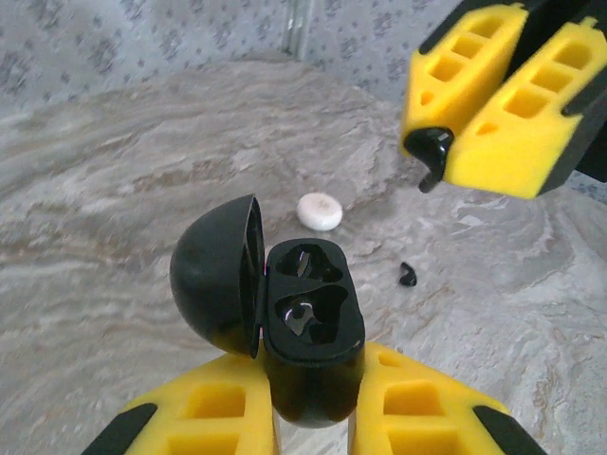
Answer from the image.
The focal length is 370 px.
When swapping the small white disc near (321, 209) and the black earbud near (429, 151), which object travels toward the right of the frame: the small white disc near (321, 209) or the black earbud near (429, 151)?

the small white disc

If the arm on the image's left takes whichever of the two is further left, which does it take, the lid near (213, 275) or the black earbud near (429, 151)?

the lid

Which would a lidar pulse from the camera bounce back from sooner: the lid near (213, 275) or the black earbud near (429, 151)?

the lid

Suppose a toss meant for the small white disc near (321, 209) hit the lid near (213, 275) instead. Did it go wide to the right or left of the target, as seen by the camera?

left

